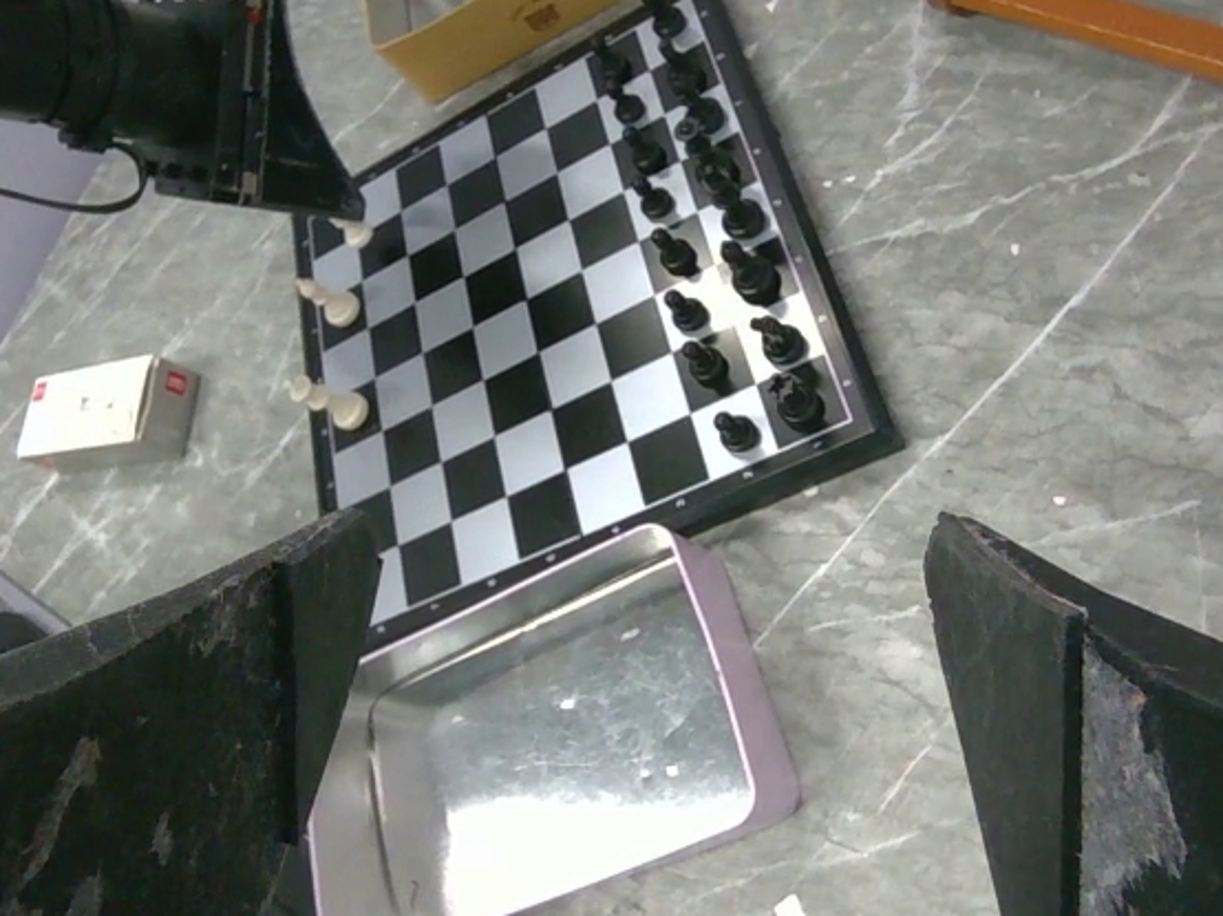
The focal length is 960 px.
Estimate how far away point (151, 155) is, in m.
0.427
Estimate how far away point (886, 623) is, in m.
0.369
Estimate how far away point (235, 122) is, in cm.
41.1
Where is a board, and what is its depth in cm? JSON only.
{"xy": [535, 444], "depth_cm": 44.4}
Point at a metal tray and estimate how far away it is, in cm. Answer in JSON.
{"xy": [561, 753], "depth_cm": 40.4}
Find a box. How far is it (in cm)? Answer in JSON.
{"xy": [113, 409], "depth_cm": 55.3}
